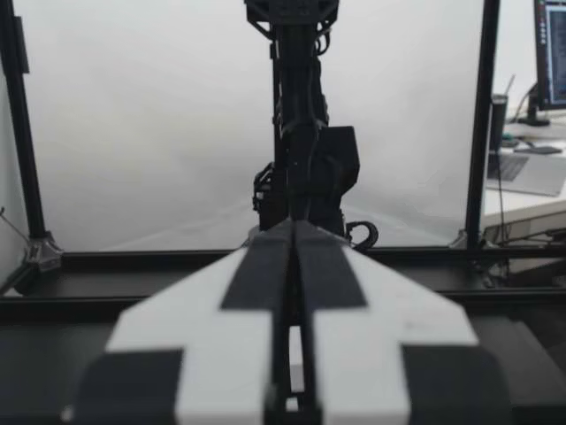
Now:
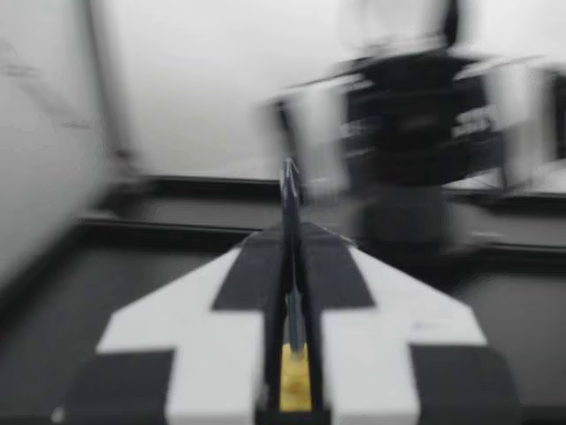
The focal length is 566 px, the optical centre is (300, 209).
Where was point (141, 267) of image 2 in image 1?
[51, 339]
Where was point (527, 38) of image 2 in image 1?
[377, 125]
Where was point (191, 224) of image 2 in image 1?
[96, 297]
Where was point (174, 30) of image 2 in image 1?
[75, 123]
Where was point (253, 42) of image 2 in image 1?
[148, 132]
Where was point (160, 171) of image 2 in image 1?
[64, 249]
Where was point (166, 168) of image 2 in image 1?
[70, 246]
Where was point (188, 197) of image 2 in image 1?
[92, 272]
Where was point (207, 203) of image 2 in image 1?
[110, 276]
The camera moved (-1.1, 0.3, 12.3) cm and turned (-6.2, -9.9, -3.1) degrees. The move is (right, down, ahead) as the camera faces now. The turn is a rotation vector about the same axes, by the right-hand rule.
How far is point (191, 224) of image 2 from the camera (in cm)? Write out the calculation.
In image 1: (96, 297)
Lens distortion: small
Without the rotation = (96, 297) rotated by (6.2, 9.9, 3.1) degrees = (200, 224)
Parallax in x = 200 - 191 = 9 px, too small to triangulate
Estimated depth ≈ 74.8 cm
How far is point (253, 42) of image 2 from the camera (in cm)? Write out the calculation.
In image 1: (148, 132)
Lens distortion: small
Without the rotation = (148, 132) rotated by (6.2, 9.9, 3.1) degrees = (253, 66)
Parallax in y = 66 - 42 = 24 px
Pixels from centre = 66 - 209 = -143 px
Depth = (focal length · move down - pixels from centre · move ahead) / parallax = (566 · 0.3 - (-143) · 12.3) / 24 = (169.8 - (-1758.9)) / 24 = 1928.7 / 24 = 80.4 cm
